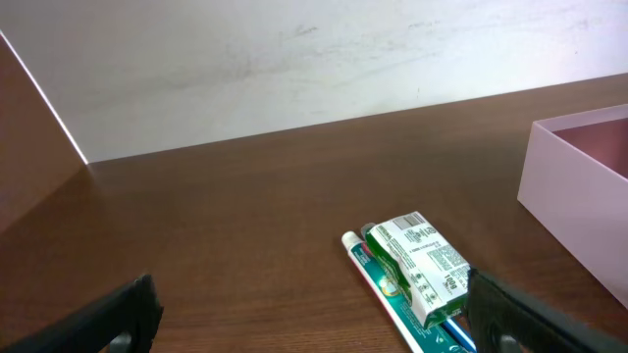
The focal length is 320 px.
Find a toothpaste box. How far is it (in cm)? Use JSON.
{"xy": [422, 263], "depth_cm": 24.3}
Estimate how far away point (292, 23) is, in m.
0.53
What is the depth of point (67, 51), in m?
0.56
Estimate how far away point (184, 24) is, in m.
0.54
